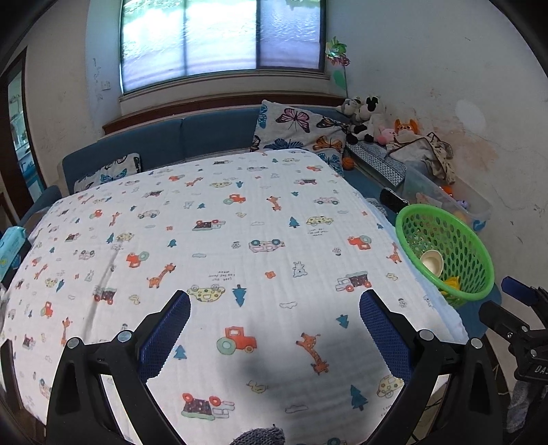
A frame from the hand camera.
Question: At what distance from the camera does the patterned tablecloth located at [219, 219] appear?
(A) 373 millimetres
(B) 751 millimetres
(C) 185 millimetres
Answer: A

Question: What distance is the point at [412, 214] from the camera at?
(A) 821 millimetres
(B) 408 millimetres
(C) 1651 millimetres
Answer: B

Question: Of the two, the point at [171, 228] and the point at [121, 164], which one is farther back?
(A) the point at [171, 228]
(B) the point at [121, 164]
Answer: B

Question: Depth to the point at [219, 145], please.
(A) 1219 millimetres
(B) 2184 millimetres
Answer: A

Question: From where this photo was taken, how far away is the point at [315, 100]?
(A) 519 millimetres
(B) 312 millimetres
(C) 864 millimetres
(D) 1438 millimetres
Answer: D

Question: Need the closer of the point at [206, 283] and the point at [337, 237] to the camera.
(A) the point at [337, 237]
(B) the point at [206, 283]
Answer: B

Question: Between the patterned tablecloth located at [219, 219] and the point at [337, 237], how far is it?
(A) 124 millimetres
(B) 208 millimetres
Answer: B

